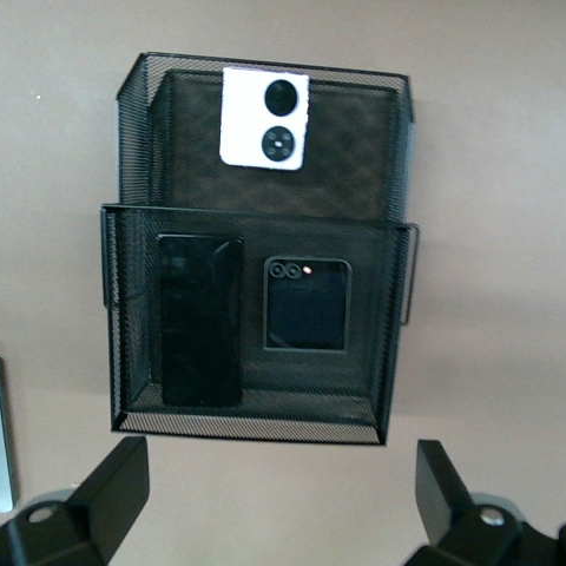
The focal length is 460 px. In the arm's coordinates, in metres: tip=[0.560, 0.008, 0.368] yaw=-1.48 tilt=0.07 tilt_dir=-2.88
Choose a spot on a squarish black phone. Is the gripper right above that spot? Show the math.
Squarish black phone: pixel (307, 305)
Where the gripper would land: (297, 304)
Offset right in the picture ≈ 0.008 m
Offset up in the picture ≈ -0.001 m
Picture right, in the arm's axes = (cos(yaw), sin(yaw)) = (cos(-1.48), sin(-1.48)) = (0.091, -0.996)
Picture up, in the arm's axes = (-sin(yaw), cos(yaw)) = (0.996, 0.091)
Move = offset right × picture right + offset up × picture up = 0.008 × (0.091, -0.996) + (-0.001) × (0.996, 0.091) = (0.000, -0.008) m
New position = tip + move = (0.560, 0.008) + (0.000, -0.008) = (0.560, 0.000) m
Distance to move = √(0.000² + (-0.008)²) = 0.008 m
Lined up (within 0.02 m)? 0.008 < 0.02, so yes
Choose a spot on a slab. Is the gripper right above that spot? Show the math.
Slab: pixel (202, 317)
Where the gripper would land: (297, 304)
Offset right in the picture ≈ -0.082 m
Offset up in the picture ≈ -0.012 m
Picture right, in the arm's axes = (cos(yaw), sin(yaw)) = (cos(-1.48), sin(-1.48)) = (0.091, -0.996)
Picture up, in the arm's axes = (-sin(yaw), cos(yaw)) = (0.996, 0.091)
Move = offset right × picture right + offset up × picture up = -0.082 × (0.091, -0.996) + (-0.012) × (0.996, 0.091) = (-0.019, 0.081) m
New position = tip + move = (0.560, 0.008) + (-0.019, 0.081) = (0.541, 0.089) m
Distance to move = √((-0.019)² + 0.081²) = 0.083 m
Lined up (within 0.02 m)? 0.083 ≥ 0.02, so no
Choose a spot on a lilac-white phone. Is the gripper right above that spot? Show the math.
Lilac-white phone: pixel (265, 118)
Where the gripper would land: (297, 304)
Offset right in the picture ≈ -0.028 m
Offset up in the picture ≈ 0.161 m
Picture right, in the arm's axes = (cos(yaw), sin(yaw)) = (cos(-1.48), sin(-1.48)) = (0.091, -0.996)
Picture up, in the arm's axes = (-sin(yaw), cos(yaw)) = (0.996, 0.091)
Move = offset right × picture right + offset up × picture up = -0.028 × (0.091, -0.996) + 0.161 × (0.996, 0.091) = (0.158, 0.043) m
New position = tip + move = (0.560, 0.008) + (0.158, 0.043) = (0.718, 0.051) m
Distance to move = √(0.158² + 0.043²) = 0.164 m
Lined up (within 0.02 m)? 0.164 ≥ 0.02, so no
